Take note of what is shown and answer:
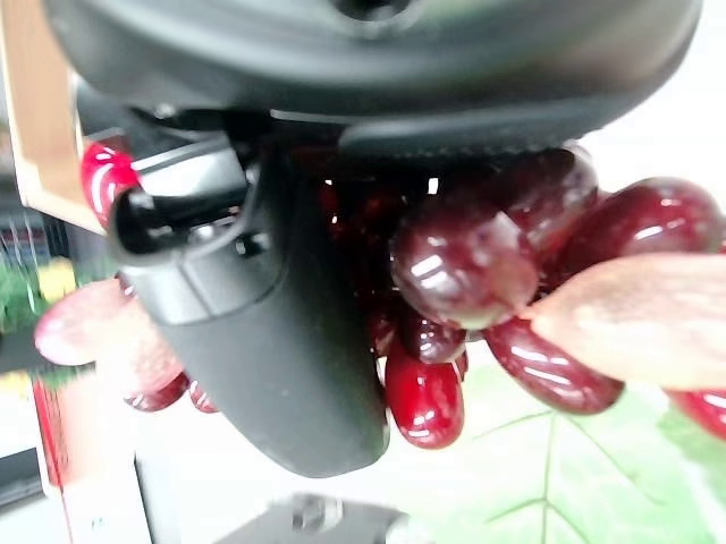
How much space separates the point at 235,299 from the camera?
5.1 cm

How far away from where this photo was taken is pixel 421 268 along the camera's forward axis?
2.45 inches

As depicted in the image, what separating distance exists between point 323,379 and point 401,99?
50mm

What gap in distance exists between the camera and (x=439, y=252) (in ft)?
0.20

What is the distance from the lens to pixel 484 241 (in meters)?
0.06

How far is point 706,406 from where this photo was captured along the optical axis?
0.06 meters

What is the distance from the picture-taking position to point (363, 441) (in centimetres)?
8.5

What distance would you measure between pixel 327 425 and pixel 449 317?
36 millimetres

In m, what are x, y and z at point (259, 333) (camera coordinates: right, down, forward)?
(-0.017, 0.009, 0.055)

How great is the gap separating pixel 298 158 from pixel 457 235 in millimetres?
31

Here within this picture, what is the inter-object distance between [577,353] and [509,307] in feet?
0.05

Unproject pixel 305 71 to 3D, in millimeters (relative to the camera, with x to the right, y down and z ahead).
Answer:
(-7, -25, 41)

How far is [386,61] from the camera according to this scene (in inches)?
1.59

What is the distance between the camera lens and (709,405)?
0.209 feet

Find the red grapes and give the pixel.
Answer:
[455, 273]

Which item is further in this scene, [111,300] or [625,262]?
[111,300]
